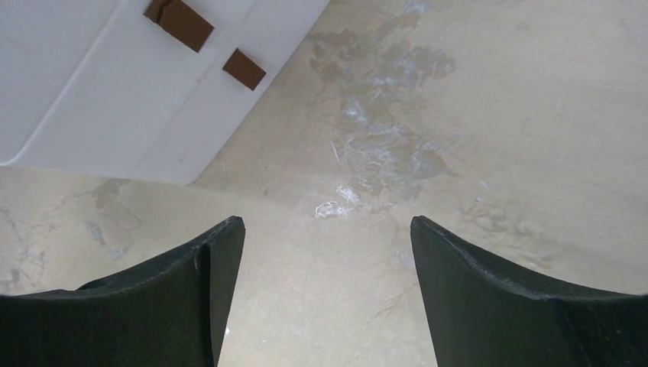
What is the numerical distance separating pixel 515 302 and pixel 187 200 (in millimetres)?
324

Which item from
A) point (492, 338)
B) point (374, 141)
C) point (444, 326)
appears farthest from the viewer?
point (374, 141)

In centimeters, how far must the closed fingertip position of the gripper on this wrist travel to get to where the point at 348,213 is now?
13.6

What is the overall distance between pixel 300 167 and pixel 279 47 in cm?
10.7

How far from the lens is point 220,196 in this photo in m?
0.324

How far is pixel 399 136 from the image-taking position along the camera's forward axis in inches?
10.90

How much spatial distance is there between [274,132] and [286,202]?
67 millimetres

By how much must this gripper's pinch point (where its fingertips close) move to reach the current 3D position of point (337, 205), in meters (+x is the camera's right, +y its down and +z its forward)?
(0.008, -0.001, 0.139)

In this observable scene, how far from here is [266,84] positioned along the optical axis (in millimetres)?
312

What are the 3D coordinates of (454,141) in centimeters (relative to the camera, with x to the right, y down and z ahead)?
(9.9, -3.8, 26.3)

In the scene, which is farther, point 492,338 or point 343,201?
point 343,201

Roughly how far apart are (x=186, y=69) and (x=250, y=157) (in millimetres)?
107

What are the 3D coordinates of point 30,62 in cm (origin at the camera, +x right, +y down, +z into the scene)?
(-14.4, -6.1, 15.8)

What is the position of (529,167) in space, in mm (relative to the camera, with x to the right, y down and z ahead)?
(149, -16, 246)

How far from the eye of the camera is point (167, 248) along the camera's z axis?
0.338 metres

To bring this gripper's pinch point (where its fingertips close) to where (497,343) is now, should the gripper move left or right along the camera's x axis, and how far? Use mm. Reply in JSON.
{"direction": "right", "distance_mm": 40}

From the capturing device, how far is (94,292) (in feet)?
0.219

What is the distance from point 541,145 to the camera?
0.245 metres

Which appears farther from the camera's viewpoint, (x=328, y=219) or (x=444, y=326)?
(x=328, y=219)

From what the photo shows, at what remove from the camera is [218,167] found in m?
0.327

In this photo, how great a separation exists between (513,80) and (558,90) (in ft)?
0.103

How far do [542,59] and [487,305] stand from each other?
0.244 m

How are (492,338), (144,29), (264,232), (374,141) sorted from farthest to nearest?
1. (264,232)
2. (374,141)
3. (144,29)
4. (492,338)

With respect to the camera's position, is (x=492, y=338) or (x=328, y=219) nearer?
(x=492, y=338)

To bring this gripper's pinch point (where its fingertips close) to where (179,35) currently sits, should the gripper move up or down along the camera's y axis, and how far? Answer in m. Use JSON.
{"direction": "up", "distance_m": 0.108}

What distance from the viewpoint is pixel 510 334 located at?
69 mm

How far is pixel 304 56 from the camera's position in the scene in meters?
0.308
